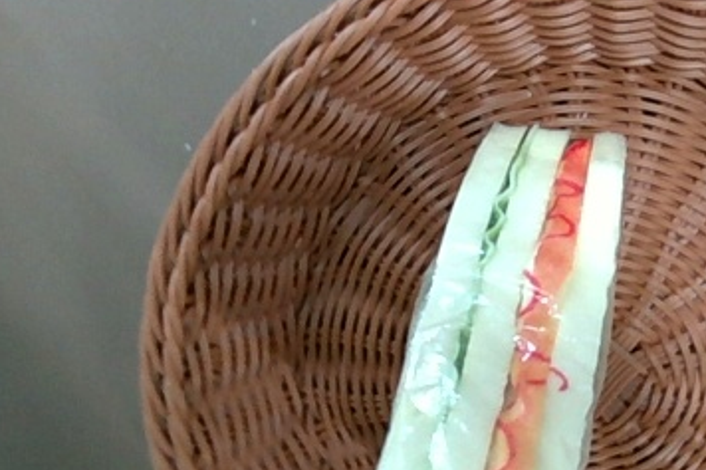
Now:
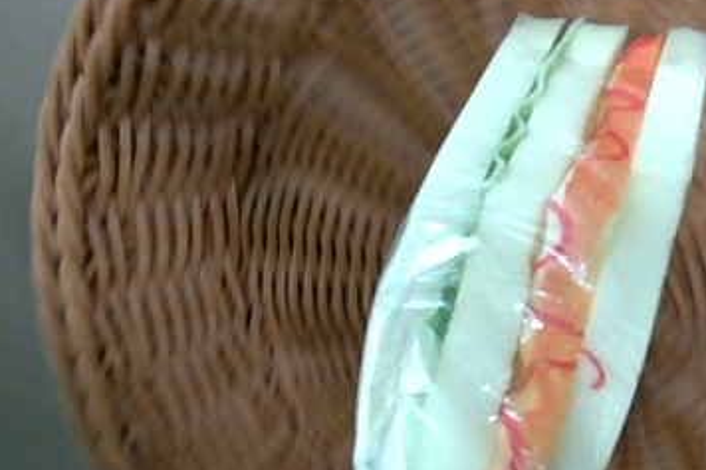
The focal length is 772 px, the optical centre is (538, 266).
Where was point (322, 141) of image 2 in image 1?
[364, 268]
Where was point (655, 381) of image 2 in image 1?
[643, 440]
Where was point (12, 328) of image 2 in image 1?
[89, 438]
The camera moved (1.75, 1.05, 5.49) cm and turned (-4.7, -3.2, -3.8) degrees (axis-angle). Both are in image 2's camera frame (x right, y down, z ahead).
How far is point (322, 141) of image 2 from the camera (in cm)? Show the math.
Match in image 1: (364, 268)
Lens distortion: small
Without the rotation = (364, 268) rotated by (4.7, 3.2, 3.8) degrees = (411, 195)
Shift in x = 411 − 322 = 89 px
Pixels from centre = 411 − 538 = -127 px
Depth = (focal length × move right − pixels from centre × move ahead) ÷ shift = (772 × 1.75 − (-127) × 5.49) ÷ 89 = (1351 − (-697.23)) ÷ 89 = 2048.23 ÷ 89 = 23.0 cm
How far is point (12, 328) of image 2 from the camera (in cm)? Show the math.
Match in image 1: (89, 438)
Lens distortion: small
Without the rotation = (89, 438) rotated by (4.7, 3.2, 3.8) degrees = (142, 341)
Shift in x = 142 − 12 = 130 px
Pixels from centre = 142 − 538 = -396 px
Depth = (focal length × move right − pixels from centre × move ahead) ÷ shift = (772 × 1.75 − (-396) × 5.49) ÷ 130 = (1351 − (-2174.04)) ÷ 130 = 3525.04 ÷ 130 = 27.1 cm
